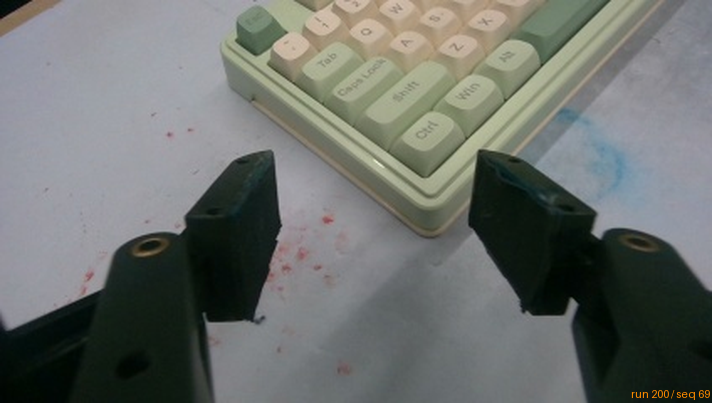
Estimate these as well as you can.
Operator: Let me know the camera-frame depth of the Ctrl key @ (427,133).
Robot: 0.129 meters
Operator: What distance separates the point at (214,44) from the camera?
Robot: 0.234 meters
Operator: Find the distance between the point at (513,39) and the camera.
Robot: 0.148 meters
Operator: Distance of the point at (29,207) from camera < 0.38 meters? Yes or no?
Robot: yes
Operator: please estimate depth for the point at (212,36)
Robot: 0.239 meters
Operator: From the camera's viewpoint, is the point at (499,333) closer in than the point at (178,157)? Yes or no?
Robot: yes
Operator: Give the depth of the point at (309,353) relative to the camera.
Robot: 0.127 meters
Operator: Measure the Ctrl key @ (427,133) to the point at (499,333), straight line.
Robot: 0.071 meters
